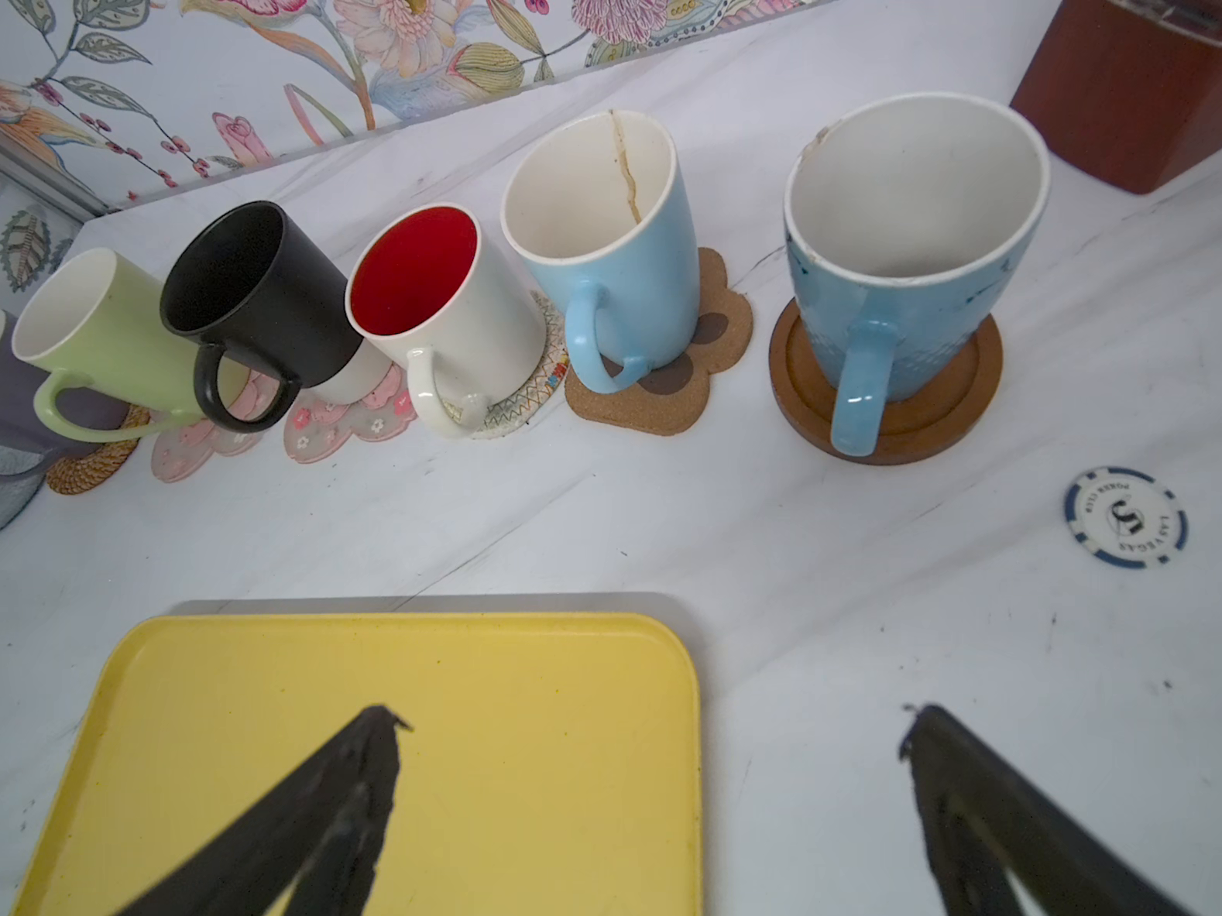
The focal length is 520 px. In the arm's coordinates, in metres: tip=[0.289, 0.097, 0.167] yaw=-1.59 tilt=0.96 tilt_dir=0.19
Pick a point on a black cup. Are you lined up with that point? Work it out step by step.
Black cup: pixel (260, 331)
Spot straight below the gripper: (743, 721)
Offset right in the image ≈ -0.246 m
Offset up in the image ≈ 0.187 m
Image right, in the arm's axes = (cos(yaw), sin(yaw)) = (cos(-1.59), sin(-1.59)) = (-0.019, -1.000)
Image up, in the arm's axes = (-sin(yaw), cos(yaw)) = (1.000, -0.019)
Move = offset right × image right + offset up × image up = -0.246 × (-0.019, -1.000) + 0.187 × (1.000, -0.019) = (0.192, 0.242) m
Goal = tip + move = (0.289, 0.097) + (0.192, 0.242) = (0.481, 0.339) m
Distance to move = √(0.192² + 0.242²) = 0.309 m
Lined up (within 0.02 m)? 0.309 ≥ 0.02, so no
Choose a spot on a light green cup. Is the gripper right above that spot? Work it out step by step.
Light green cup: pixel (90, 334)
Spot straight below the gripper: (743, 721)
Offset right in the image ≈ -0.372 m
Offset up in the image ≈ 0.203 m
Image right, in the arm's axes = (cos(yaw), sin(yaw)) = (cos(-1.59), sin(-1.59)) = (-0.019, -1.000)
Image up, in the arm's axes = (-sin(yaw), cos(yaw)) = (1.000, -0.019)
Move = offset right × image right + offset up × image up = -0.372 × (-0.019, -1.000) + 0.203 × (1.000, -0.019) = (0.210, 0.368) m
Goal = tip + move = (0.289, 0.097) + (0.210, 0.368) = (0.499, 0.465) m
Distance to move = √(0.210² + 0.368²) = 0.424 m
Lined up (within 0.02 m)? 0.424 ≥ 0.02, so no
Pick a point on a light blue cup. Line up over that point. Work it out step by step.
Light blue cup: pixel (596, 214)
Spot straight below the gripper: (743, 721)
Offset right in the image ≈ -0.048 m
Offset up in the image ≈ 0.226 m
Image right, in the arm's axes = (cos(yaw), sin(yaw)) = (cos(-1.59), sin(-1.59)) = (-0.019, -1.000)
Image up, in the arm's axes = (-sin(yaw), cos(yaw)) = (1.000, -0.019)
Move = offset right × image right + offset up × image up = -0.048 × (-0.019, -1.000) + 0.226 × (1.000, -0.019) = (0.227, 0.044) m
Goal = tip + move = (0.289, 0.097) + (0.227, 0.044) = (0.516, 0.141) m
Distance to move = √(0.227² + 0.044²) = 0.231 m
Lined up already (within 0.02 m)? 0.231 ≥ 0.02, so no
